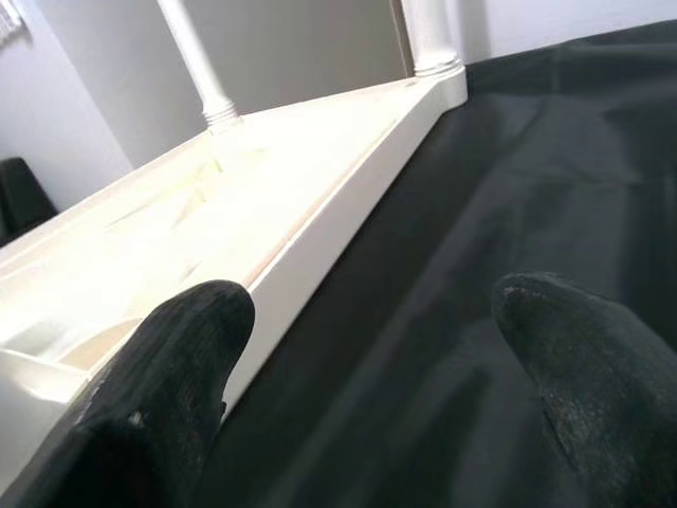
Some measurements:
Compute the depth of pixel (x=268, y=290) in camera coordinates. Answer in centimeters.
20.0 cm from the camera.

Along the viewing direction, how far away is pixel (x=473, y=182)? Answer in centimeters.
Maybe 27.6 cm.

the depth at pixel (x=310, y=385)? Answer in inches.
Close to 7.1 in.

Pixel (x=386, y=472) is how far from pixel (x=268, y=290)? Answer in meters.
Approximately 0.093 m.

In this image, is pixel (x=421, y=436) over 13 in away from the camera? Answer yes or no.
no

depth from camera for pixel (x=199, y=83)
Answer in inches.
It's 22.9 in away.

